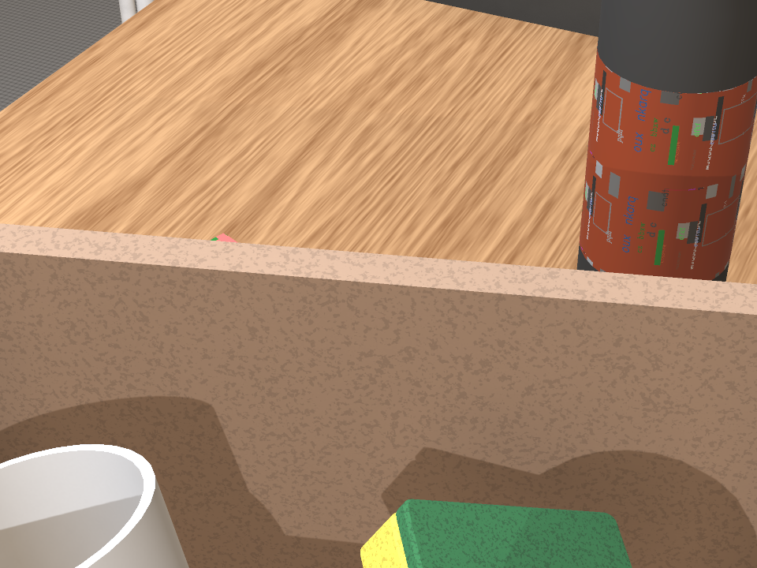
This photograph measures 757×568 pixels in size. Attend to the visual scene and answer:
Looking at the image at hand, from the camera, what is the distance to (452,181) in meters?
0.818

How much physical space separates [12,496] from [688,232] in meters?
0.376

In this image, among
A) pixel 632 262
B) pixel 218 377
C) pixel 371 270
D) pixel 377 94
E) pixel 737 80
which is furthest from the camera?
pixel 377 94

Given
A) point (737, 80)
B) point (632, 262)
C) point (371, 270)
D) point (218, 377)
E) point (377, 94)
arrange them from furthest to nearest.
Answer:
point (377, 94)
point (632, 262)
point (737, 80)
point (218, 377)
point (371, 270)

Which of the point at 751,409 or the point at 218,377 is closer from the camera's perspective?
the point at 751,409

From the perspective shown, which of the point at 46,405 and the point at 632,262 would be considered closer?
the point at 46,405

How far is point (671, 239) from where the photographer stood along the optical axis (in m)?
0.648

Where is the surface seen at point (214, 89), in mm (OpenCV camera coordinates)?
(-109, -129, 908)

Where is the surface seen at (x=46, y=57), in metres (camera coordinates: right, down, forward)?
(-0.653, -0.445, 2.693)

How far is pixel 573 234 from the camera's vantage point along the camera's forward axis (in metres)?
0.773

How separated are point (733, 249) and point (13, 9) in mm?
2375

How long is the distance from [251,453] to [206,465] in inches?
0.68

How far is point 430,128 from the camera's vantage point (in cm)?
86.5

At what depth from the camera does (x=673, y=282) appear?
37.9 centimetres

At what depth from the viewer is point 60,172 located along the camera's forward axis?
32.76 inches

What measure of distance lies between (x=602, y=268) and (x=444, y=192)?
0.513 ft

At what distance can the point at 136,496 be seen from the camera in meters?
0.364

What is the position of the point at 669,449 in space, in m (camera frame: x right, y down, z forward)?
(0.085, 0.049, 0.402)

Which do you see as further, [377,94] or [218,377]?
[377,94]

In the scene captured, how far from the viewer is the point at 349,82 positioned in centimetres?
91.3

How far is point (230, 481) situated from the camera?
17.34 inches

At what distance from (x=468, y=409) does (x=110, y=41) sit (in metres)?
0.634

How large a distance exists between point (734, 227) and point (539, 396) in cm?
30.7
